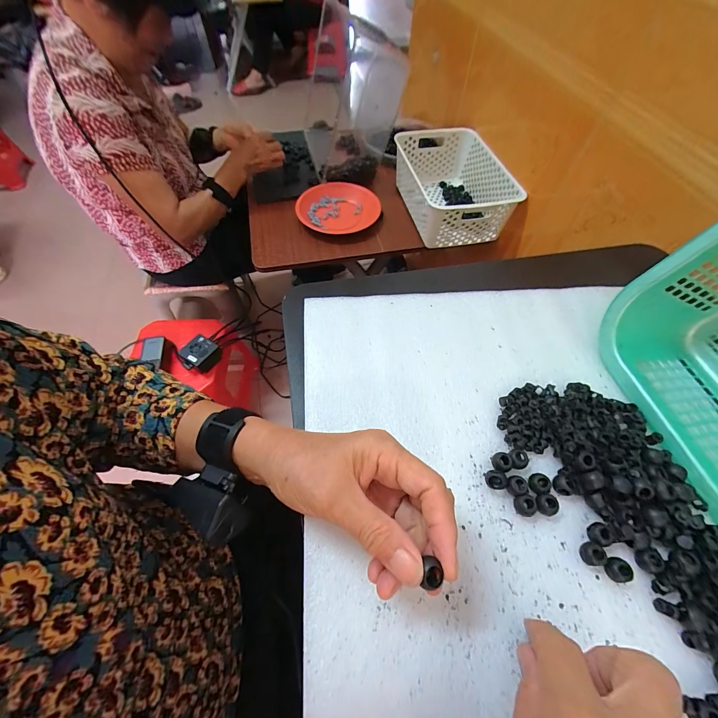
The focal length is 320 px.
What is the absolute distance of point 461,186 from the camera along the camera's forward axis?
88.2 cm

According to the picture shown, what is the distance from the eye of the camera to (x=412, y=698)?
0.193 meters

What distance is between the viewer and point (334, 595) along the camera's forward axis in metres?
0.217

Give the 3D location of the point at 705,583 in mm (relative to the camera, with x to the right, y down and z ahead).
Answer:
(231, 150, 216)

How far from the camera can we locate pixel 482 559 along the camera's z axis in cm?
23.0

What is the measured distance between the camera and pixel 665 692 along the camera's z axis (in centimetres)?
14.3

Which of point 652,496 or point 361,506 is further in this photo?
point 652,496

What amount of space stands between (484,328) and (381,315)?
0.108m

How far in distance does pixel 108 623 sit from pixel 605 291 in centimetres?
53.7

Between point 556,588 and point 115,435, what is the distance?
1.215 ft

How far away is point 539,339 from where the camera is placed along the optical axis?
0.336 meters

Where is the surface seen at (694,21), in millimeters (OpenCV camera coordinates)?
(385, -387, 371)

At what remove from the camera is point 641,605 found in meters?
0.219

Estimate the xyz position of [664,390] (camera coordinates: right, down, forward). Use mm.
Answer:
(282, 29, 299)

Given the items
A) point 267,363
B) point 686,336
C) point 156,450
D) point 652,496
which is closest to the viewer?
point 652,496

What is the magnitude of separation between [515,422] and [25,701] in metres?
0.347

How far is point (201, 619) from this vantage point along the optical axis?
28.9 centimetres

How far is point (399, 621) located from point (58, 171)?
997mm

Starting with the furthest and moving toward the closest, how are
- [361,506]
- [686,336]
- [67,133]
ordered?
[67,133] > [686,336] > [361,506]

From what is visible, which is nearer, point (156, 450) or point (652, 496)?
point (652, 496)

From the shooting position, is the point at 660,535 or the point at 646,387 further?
the point at 646,387

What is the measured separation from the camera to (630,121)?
454 millimetres

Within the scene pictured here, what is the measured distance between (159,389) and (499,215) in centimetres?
71.2
